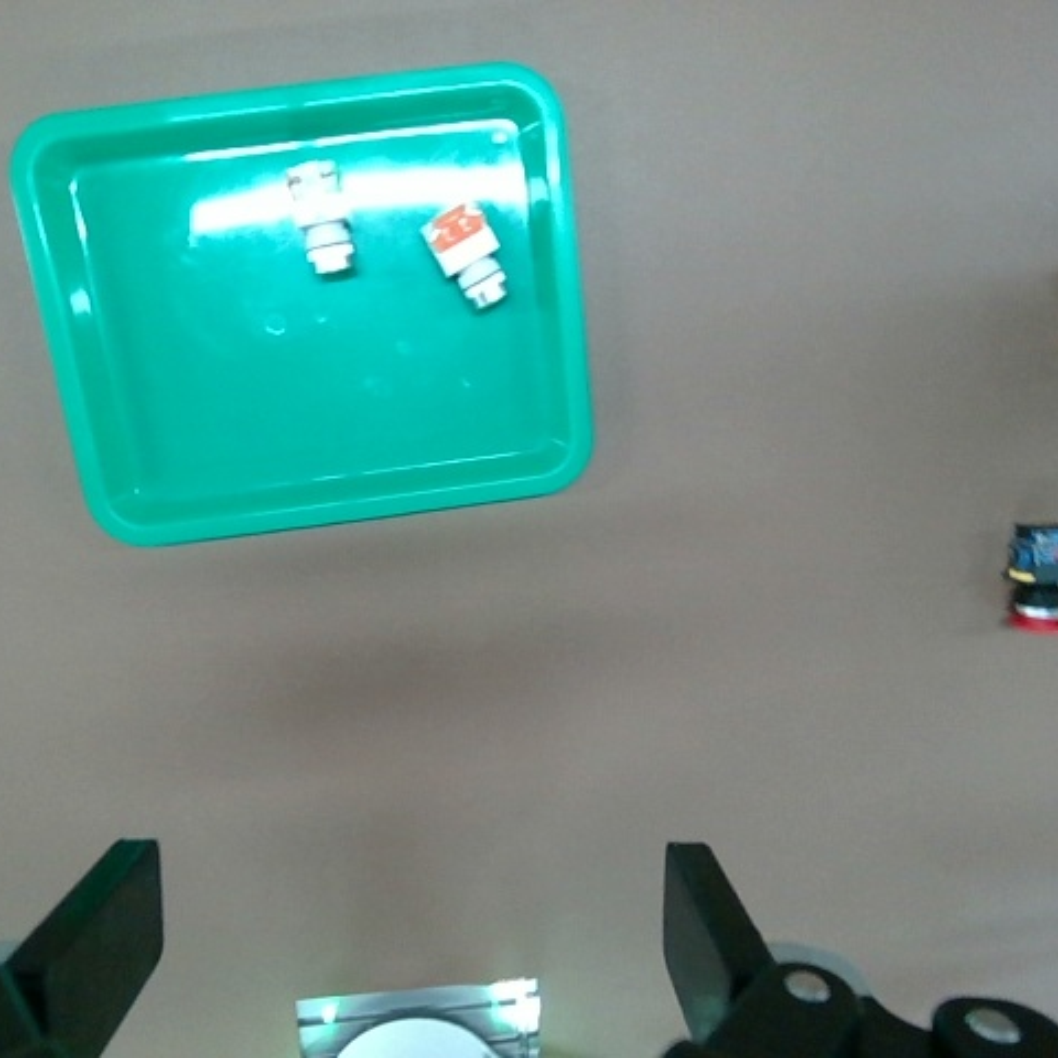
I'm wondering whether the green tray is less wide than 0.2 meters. no
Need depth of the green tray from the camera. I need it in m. approximately 0.575 meters
